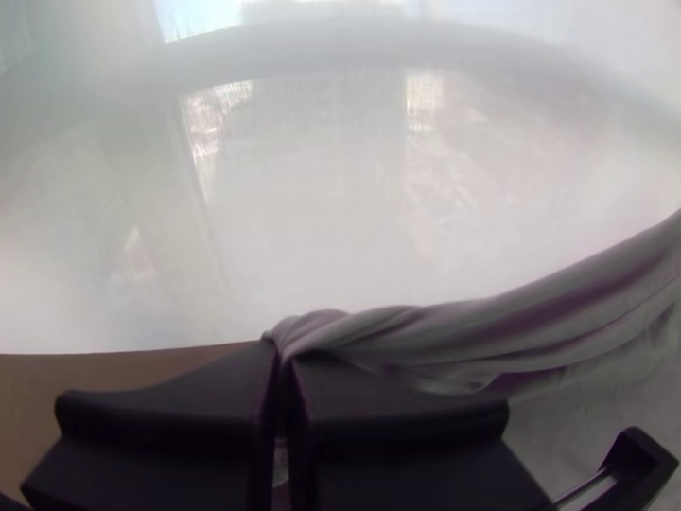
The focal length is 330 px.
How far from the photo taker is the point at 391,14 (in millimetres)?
210

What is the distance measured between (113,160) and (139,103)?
2.11 inches

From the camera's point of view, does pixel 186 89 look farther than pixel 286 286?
No

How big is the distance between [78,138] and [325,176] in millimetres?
219

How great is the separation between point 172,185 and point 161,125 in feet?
0.173

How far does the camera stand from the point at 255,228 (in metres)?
0.277

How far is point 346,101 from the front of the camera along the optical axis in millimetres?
238

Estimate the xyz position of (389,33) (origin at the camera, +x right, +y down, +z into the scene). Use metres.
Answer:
(0.048, -0.177, 0.218)

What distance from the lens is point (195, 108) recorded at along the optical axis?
21.7 cm

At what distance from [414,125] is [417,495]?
270mm

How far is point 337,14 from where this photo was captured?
0.665 ft

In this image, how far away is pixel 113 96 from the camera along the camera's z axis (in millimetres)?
194

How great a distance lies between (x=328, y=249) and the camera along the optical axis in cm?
29.9

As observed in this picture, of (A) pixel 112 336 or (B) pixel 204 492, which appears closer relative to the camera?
(B) pixel 204 492

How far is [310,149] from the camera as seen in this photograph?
25.0 cm

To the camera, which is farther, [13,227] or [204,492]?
[13,227]

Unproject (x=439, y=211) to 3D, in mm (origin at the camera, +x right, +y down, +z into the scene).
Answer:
(95, -41, 300)

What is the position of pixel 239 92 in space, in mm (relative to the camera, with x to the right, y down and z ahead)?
(-72, -126, 219)

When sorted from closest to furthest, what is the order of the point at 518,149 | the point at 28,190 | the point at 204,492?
the point at 204,492
the point at 28,190
the point at 518,149

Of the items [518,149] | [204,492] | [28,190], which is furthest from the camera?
[518,149]

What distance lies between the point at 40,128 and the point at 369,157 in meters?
0.299

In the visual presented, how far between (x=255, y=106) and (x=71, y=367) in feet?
0.796

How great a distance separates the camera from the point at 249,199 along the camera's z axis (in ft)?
0.858
